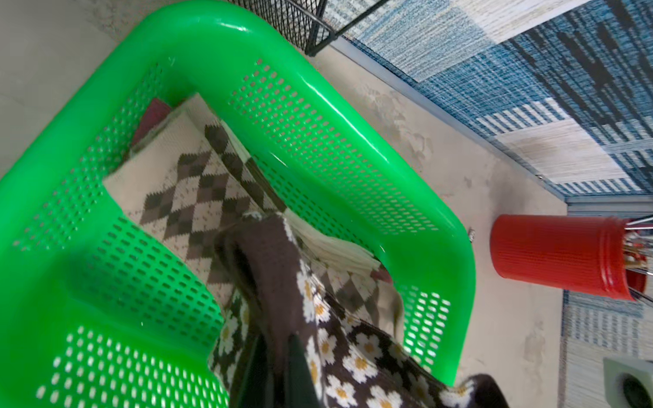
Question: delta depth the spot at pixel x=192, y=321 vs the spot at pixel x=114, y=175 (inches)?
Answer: Approximately 3.2 inches

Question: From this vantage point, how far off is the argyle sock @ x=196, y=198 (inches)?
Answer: Approximately 8.5 inches

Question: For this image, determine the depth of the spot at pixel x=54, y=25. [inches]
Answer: Approximately 7.7 inches

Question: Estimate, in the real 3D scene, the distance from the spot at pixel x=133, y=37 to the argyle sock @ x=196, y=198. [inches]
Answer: Approximately 4.3 inches

